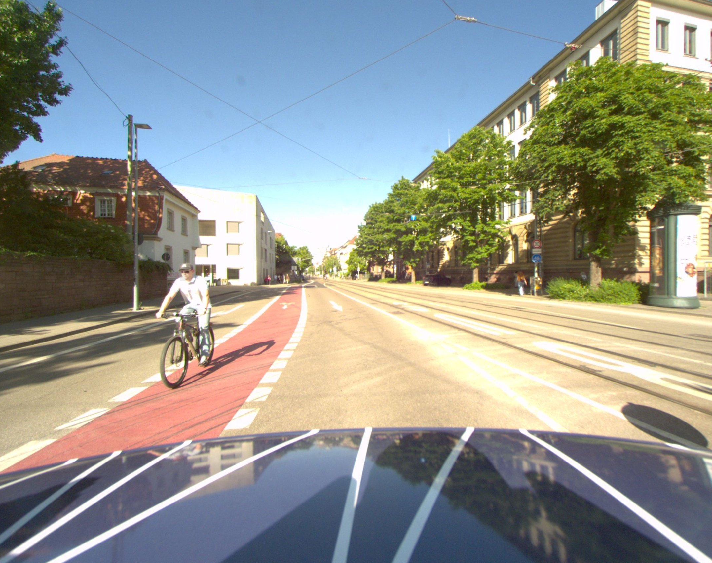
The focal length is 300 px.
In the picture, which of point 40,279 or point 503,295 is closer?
point 40,279

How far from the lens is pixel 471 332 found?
8.33 metres

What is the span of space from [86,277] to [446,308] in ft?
55.0

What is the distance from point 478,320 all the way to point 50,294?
16.5 metres

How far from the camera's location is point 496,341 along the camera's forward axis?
23.4 feet

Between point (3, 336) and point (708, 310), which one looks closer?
point (3, 336)

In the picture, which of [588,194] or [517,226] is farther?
[517,226]

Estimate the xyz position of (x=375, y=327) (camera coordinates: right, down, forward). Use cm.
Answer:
(68, 147, 973)

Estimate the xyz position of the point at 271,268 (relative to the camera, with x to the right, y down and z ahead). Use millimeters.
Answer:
(-17398, -2764, 63764)

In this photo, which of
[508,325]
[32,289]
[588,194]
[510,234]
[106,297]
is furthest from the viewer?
[510,234]

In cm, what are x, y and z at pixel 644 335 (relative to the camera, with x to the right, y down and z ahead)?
(743, 139, 740)

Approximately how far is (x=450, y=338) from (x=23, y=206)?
19.2 metres

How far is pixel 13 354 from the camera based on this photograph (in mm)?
7841

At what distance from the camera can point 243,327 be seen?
1035 cm

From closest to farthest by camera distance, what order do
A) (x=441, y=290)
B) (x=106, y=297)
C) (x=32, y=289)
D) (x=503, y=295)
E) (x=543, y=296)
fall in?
(x=32, y=289), (x=106, y=297), (x=543, y=296), (x=503, y=295), (x=441, y=290)

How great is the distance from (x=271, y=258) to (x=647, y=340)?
212ft

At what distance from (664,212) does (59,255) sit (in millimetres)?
26196

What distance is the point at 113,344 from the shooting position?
28.0 feet

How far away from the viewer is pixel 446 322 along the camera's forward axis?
391 inches

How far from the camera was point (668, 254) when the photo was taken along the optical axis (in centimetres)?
1232

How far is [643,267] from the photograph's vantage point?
18410 mm

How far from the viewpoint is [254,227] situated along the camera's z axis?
45.8 metres

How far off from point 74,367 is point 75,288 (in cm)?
999
